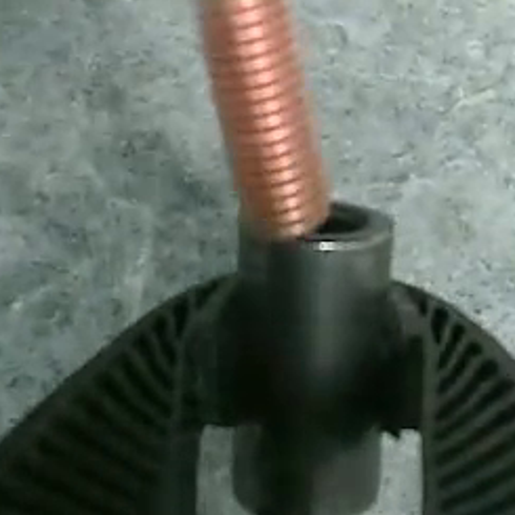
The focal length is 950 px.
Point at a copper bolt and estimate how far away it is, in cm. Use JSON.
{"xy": [251, 55], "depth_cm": 10.6}
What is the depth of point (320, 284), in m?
0.106
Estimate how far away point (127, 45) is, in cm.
23.5
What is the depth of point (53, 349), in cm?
18.9
